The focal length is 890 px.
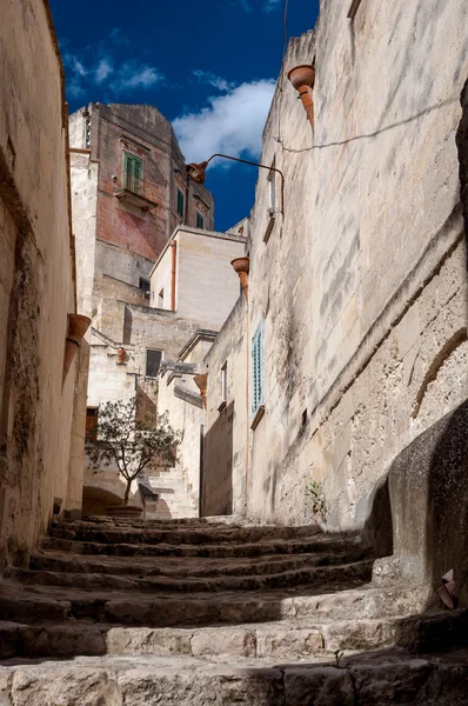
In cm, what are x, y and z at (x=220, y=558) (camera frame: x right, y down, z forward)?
(-10, 155, 673)

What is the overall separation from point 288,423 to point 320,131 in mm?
3372

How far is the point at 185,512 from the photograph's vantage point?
816 inches

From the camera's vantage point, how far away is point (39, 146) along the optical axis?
583 centimetres

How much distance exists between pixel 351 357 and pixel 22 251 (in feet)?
11.1

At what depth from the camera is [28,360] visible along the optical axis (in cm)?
555

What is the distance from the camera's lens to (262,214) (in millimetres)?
13461

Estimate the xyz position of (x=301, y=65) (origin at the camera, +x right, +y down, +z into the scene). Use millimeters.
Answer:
(787, -3348, 10359)

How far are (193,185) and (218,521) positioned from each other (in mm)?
38442

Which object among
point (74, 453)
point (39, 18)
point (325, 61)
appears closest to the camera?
point (39, 18)

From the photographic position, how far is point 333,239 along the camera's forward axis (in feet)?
29.1

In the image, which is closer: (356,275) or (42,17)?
(42,17)

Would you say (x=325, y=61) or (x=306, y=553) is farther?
(x=325, y=61)

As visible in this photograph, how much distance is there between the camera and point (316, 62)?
404 inches

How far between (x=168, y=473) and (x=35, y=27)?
18991 mm

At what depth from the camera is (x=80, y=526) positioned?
7719 mm

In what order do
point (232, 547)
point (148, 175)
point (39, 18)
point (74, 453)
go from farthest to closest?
point (148, 175)
point (74, 453)
point (232, 547)
point (39, 18)

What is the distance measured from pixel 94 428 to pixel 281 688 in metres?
21.4

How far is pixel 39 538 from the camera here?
21.1ft

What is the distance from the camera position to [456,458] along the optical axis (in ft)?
14.0

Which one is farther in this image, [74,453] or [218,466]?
[218,466]

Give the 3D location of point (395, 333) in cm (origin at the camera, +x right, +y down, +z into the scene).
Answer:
(116, -14, 636)

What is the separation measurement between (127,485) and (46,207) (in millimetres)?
15544
